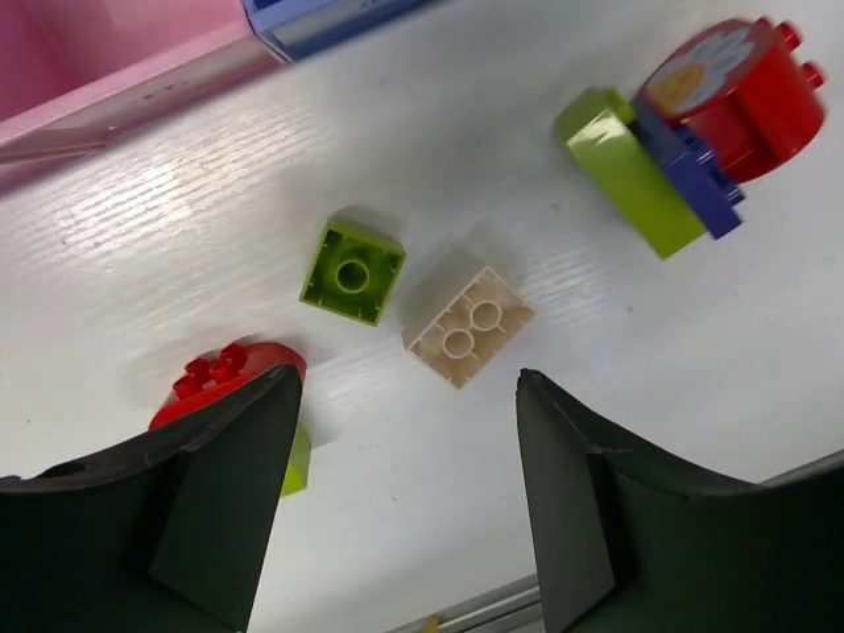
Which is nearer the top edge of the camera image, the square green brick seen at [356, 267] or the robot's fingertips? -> the square green brick seen at [356, 267]
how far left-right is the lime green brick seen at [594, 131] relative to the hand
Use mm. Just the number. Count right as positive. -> +65
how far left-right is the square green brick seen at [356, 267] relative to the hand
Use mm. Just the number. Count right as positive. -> -20
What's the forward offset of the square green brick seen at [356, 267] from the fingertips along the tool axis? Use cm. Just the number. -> 6.2
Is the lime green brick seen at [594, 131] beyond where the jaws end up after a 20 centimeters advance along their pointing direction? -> no
